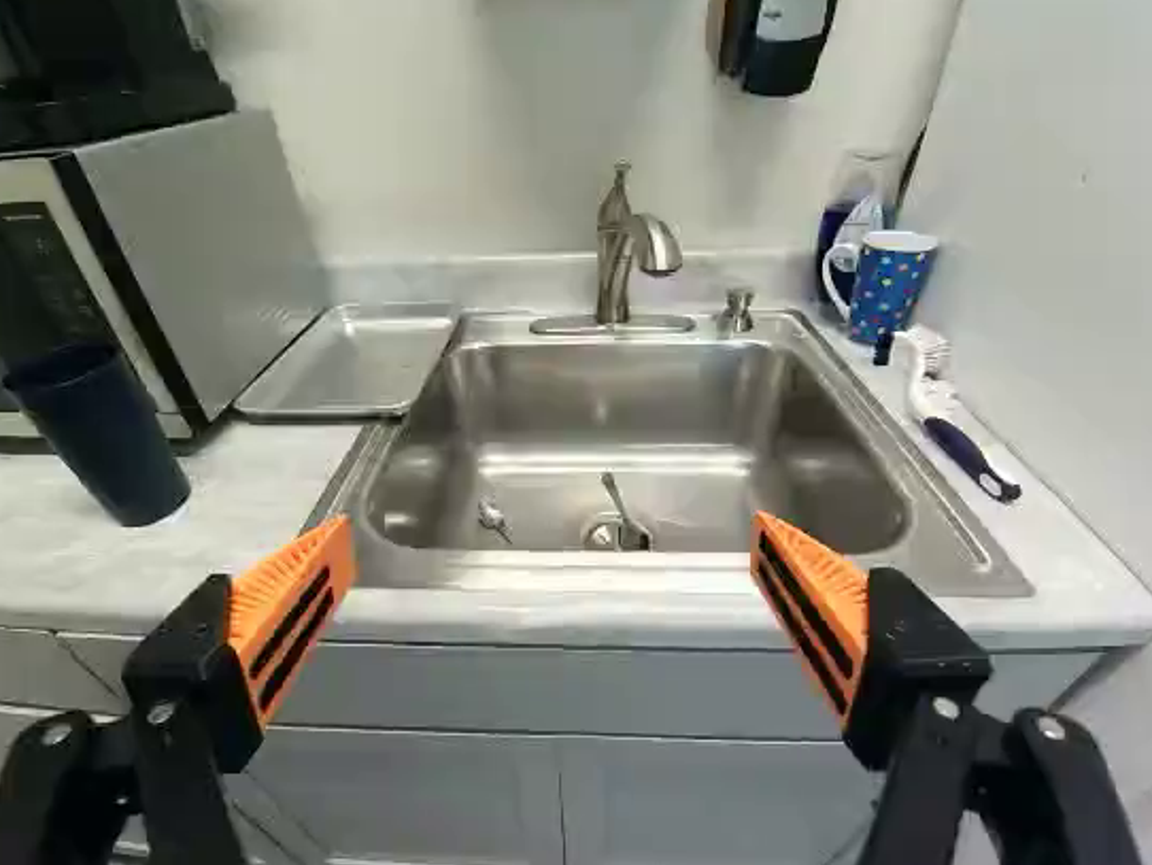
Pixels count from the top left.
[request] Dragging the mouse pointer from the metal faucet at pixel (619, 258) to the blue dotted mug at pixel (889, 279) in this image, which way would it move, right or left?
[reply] Right
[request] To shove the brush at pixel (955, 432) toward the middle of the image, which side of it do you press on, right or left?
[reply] Right
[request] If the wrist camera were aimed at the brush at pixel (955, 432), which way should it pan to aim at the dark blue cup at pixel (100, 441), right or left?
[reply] Left
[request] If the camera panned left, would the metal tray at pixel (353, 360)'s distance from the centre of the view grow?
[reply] No
